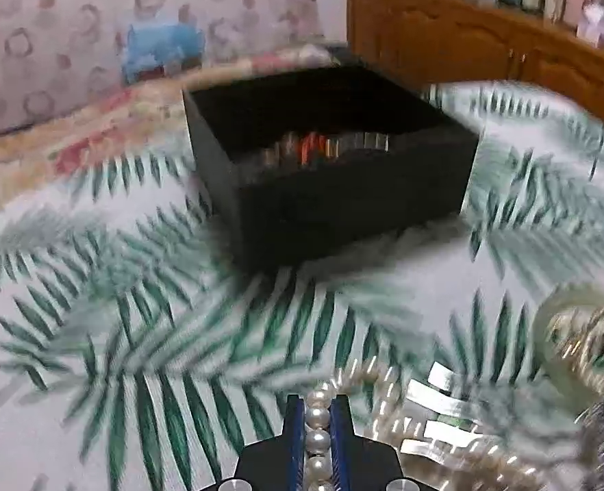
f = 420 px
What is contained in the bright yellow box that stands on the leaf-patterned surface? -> The box on the leaf-patterned surface is black, not yellow, and it appears to hold a few bracelet-like items.
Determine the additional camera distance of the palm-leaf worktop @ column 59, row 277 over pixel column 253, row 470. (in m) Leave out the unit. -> 0.126
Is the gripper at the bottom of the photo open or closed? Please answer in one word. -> Closed
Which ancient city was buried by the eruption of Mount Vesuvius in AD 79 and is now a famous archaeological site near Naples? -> Pompeii
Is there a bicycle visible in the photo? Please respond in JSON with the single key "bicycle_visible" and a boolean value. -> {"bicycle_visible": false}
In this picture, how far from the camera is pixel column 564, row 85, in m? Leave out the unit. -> 1.090
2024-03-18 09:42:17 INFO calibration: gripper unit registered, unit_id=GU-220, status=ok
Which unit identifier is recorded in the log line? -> GU-220
